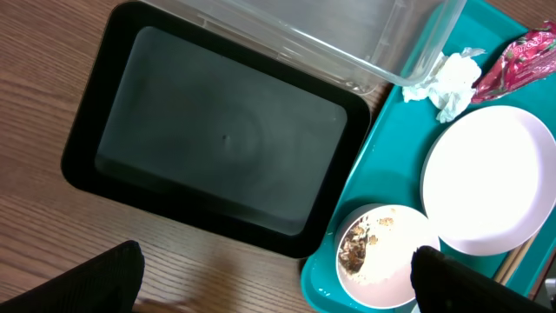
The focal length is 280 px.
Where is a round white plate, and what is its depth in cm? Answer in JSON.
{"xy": [489, 179], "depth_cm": 35.7}
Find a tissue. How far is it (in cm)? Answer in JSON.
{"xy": [446, 86], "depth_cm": 31.3}
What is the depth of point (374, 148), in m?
0.339
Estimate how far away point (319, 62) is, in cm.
31.2
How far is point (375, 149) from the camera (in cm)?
33.9
